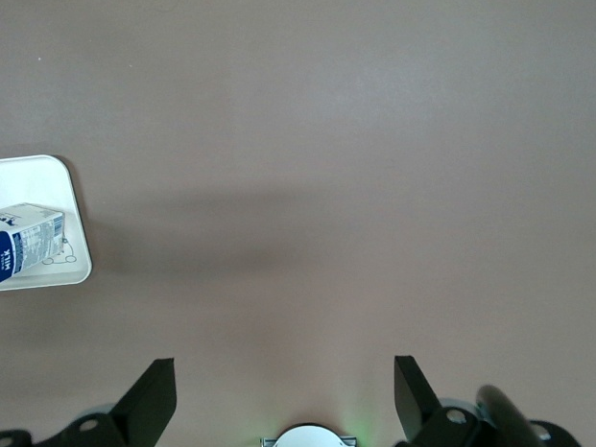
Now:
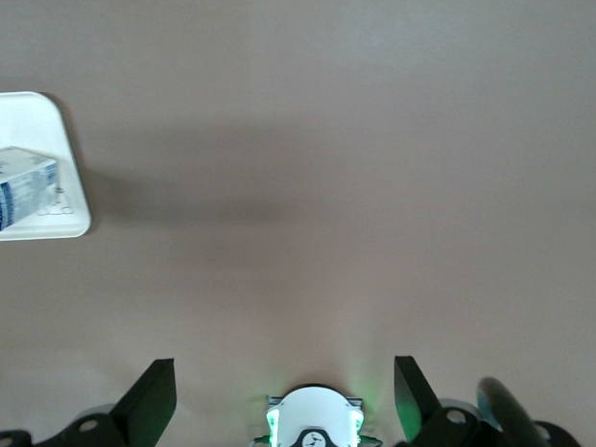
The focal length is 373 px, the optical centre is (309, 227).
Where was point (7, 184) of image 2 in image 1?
[18, 234]
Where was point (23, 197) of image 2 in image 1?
[32, 246]
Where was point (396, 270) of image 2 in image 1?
[378, 302]
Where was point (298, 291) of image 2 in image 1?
[287, 327]
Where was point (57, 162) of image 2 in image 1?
[63, 215]
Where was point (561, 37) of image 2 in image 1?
[498, 89]
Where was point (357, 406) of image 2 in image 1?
[351, 445]
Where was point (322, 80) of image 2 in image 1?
[297, 133]
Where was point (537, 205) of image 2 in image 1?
[501, 234]
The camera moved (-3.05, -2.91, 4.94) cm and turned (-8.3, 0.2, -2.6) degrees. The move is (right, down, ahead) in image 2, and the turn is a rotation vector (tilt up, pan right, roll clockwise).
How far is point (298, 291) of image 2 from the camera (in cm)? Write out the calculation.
Match in image 1: (287, 327)
Lens distortion: small
Corrected for the turn = (287, 327) rotated by (8.3, -0.2, 2.6) degrees = (283, 270)
Disparity in y = 270 − 291 = -21 px
Pixels from centre = 270 − 227 = 43 px
Depth = (focal length × move down − pixels from centre × move ahead) / disparity = (373 × (-2.91) − 43 × 4.94) / (-21) = (-1085.43 − 212.42) / (-21) = -1297.85 / (-21) = 61.8 cm
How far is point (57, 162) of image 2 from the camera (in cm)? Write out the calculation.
Match in image 1: (63, 215)
Lens distortion: small
Corrected for the turn = (63, 215) rotated by (8.3, -0.2, 2.6) degrees = (59, 149)
Disparity in y = 149 − 162 = -13 px
Pixels from centre = 149 − 227 = -78 px
Depth = (focal length × move down − pixels from centre × move ahead) / disparity = (373 × (-2.91) − (-78) × 4.94) / (-13) = (-1085.43 − (-385.32)) / (-13) = -700.11 / (-13) = 53.9 cm
